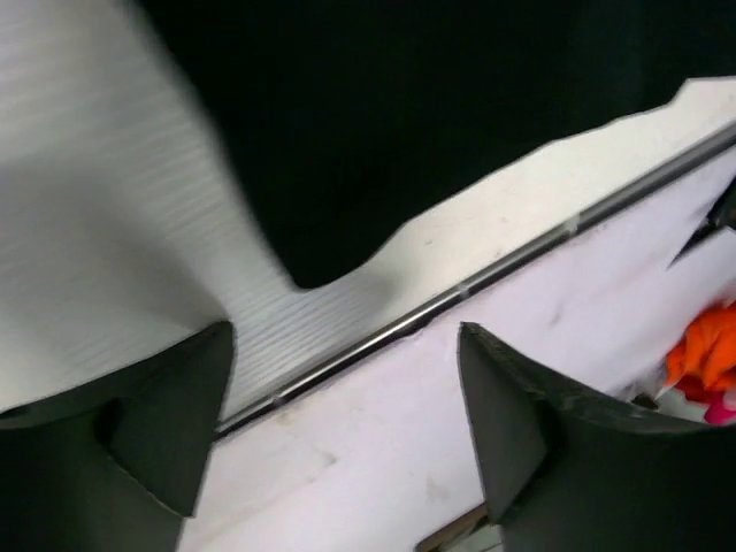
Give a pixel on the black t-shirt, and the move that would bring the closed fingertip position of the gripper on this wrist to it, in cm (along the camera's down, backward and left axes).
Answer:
(403, 115), offset (-6.1, 2.7, -1.7)

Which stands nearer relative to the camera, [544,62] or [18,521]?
[18,521]

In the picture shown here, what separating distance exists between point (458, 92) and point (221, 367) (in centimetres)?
10.6

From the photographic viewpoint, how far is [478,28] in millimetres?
115

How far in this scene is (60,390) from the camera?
129mm

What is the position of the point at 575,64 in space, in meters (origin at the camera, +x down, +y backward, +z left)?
(-0.068, -0.141, -0.068)

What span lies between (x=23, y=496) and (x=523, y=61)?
148mm

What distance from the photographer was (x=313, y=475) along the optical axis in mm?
254

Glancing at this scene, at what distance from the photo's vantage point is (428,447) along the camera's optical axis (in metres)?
0.324

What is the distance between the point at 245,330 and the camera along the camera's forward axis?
151 mm

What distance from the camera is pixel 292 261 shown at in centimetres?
13.8

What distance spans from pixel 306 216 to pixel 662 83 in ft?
0.496

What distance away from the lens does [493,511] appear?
10.7 cm

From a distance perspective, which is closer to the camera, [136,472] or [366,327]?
[136,472]

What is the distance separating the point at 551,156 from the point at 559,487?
13.4cm

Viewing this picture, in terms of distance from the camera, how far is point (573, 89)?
148 millimetres

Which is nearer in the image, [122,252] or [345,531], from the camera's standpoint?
[122,252]

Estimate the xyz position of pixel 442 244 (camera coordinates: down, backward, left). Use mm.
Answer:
(-14, -173, -32)
